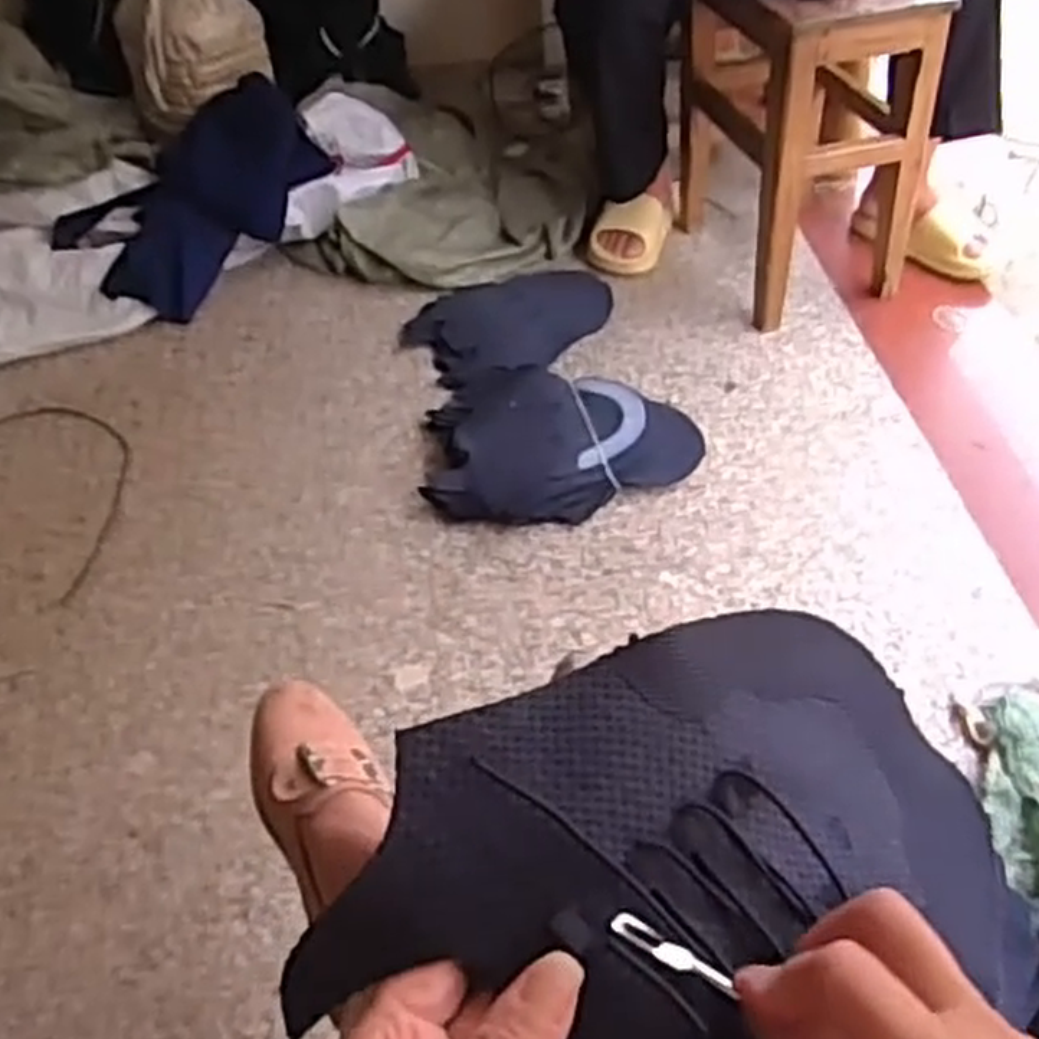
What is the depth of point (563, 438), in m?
1.23
